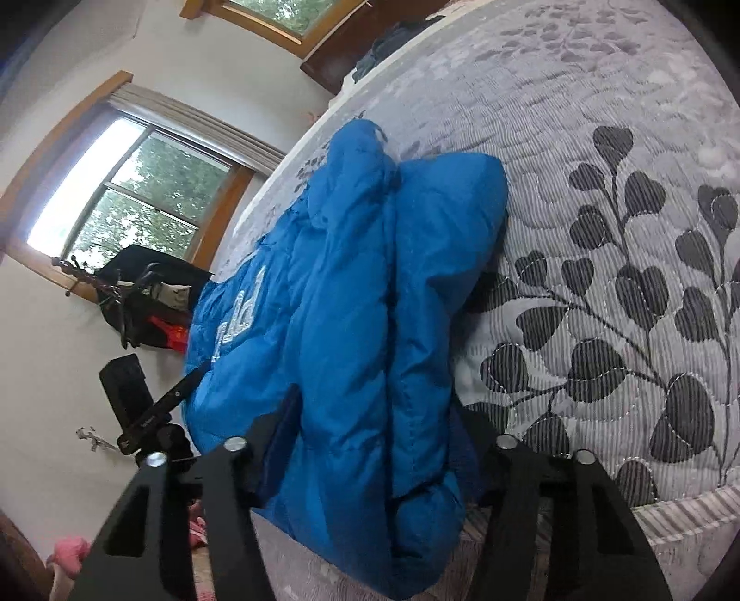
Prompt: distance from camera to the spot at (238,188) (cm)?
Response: It's about 193.6 centimeters away.

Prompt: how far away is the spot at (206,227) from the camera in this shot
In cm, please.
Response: The depth is 173.6 centimeters.

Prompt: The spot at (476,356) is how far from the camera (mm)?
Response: It's about 107 millimeters away.

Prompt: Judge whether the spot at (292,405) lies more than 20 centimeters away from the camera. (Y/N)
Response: N.

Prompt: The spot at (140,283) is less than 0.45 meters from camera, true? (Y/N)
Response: N.

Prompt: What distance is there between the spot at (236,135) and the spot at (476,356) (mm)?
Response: roughly 2536 millimeters

